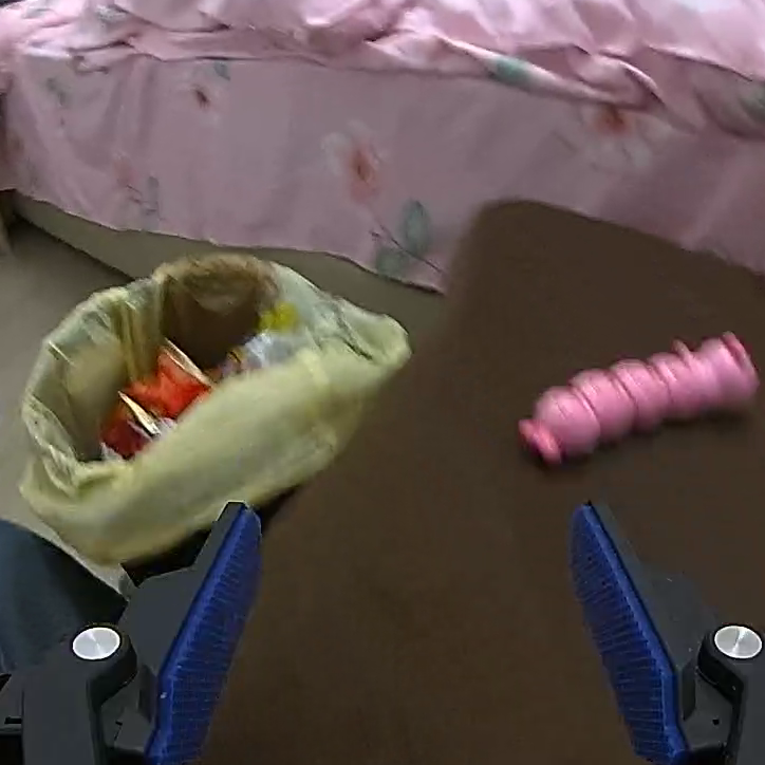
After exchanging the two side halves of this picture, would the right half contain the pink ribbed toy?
no

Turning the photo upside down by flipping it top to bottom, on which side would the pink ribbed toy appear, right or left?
right

